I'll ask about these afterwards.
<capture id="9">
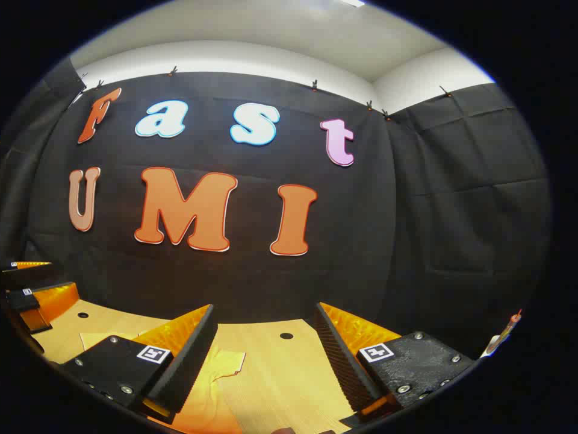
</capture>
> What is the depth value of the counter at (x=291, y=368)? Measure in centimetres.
about 37.4 cm
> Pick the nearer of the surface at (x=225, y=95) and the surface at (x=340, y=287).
the surface at (x=225, y=95)
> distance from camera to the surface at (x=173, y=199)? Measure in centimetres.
about 56.9 cm
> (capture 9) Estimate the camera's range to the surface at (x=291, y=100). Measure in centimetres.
about 76.3 cm
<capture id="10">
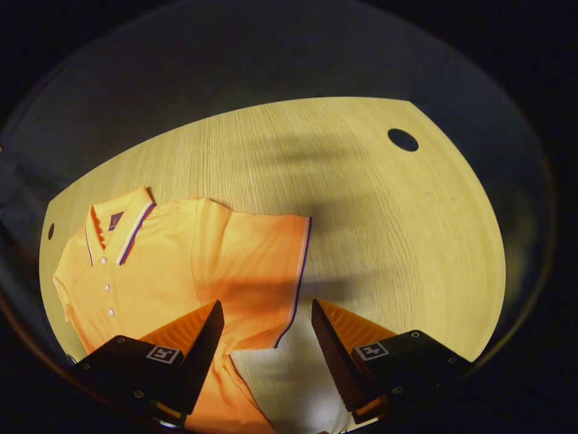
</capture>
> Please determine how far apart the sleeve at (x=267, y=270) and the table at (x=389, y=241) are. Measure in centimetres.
about 12.0 cm
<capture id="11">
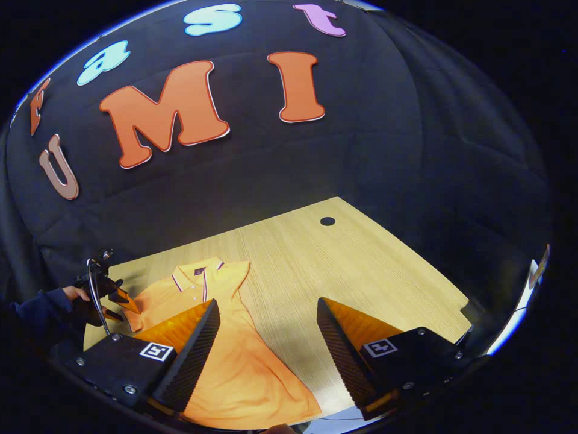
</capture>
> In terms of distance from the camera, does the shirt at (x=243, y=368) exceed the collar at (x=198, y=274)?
no
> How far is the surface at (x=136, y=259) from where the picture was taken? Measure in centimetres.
about 56.4 cm
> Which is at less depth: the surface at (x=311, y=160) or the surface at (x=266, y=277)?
the surface at (x=266, y=277)
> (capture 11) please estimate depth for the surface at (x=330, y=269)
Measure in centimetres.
about 44.7 cm
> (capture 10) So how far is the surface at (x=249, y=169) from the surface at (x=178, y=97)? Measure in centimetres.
about 19.3 cm
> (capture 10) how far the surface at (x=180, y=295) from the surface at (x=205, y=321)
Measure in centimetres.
about 7.7 cm
